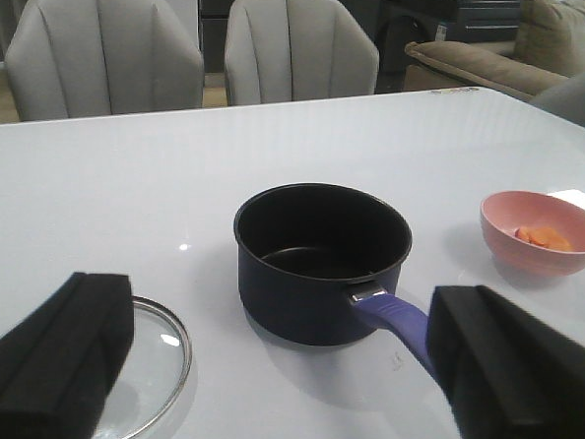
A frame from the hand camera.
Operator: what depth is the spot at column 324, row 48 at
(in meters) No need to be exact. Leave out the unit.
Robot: 1.40
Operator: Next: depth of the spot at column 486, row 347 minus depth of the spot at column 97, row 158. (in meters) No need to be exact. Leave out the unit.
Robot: -0.65
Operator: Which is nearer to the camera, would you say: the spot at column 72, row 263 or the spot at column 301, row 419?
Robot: spot at column 301, row 419
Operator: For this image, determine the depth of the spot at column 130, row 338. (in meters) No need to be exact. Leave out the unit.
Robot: 0.10
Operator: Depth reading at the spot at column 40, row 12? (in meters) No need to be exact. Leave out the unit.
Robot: 1.14
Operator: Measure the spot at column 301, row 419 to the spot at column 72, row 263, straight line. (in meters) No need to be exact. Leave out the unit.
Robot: 0.31
